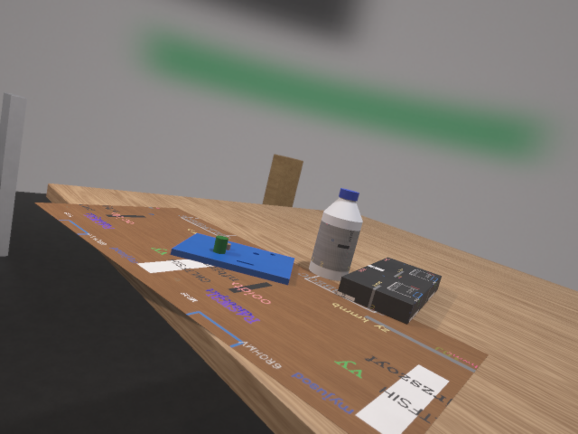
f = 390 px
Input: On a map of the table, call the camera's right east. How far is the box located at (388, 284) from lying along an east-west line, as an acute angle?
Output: 59°
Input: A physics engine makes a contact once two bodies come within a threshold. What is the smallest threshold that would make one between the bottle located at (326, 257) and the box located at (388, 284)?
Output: 0.7 in
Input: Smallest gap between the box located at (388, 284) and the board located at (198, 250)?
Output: 2.7 in
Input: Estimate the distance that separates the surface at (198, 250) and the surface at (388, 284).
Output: 10.6 in
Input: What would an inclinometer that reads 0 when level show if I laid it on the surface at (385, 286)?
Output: 0°
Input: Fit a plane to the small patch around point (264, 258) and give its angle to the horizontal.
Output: 0°
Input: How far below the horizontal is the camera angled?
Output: 9°
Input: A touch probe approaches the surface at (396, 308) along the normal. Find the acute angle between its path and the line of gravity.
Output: 90°
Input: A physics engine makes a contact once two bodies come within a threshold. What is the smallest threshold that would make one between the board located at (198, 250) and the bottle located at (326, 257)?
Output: 1.0 in
